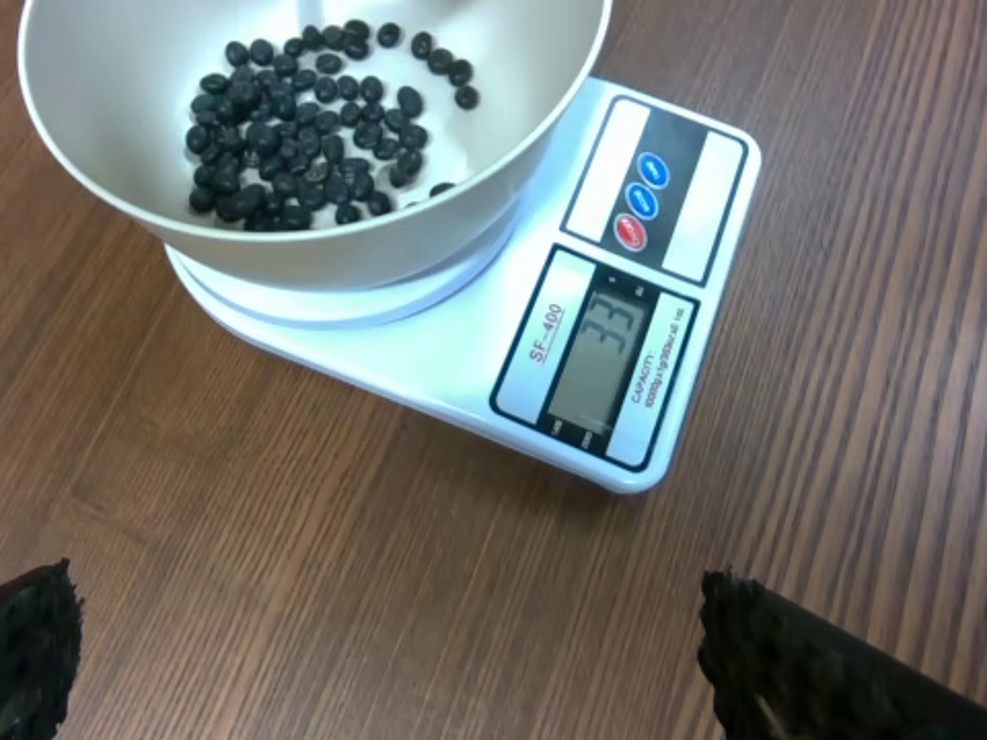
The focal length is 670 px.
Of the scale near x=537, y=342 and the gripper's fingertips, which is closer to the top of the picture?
the scale near x=537, y=342

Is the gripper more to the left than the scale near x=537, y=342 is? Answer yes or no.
yes

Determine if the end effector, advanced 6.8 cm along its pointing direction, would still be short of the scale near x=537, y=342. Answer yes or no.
yes

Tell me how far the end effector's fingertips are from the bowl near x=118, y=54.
roughly 0.214 m

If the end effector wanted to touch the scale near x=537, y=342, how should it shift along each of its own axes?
0.046 m to the right / 0.020 m down / 0.141 m forward

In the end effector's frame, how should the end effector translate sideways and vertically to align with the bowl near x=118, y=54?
0.096 m to the left / 0.070 m up

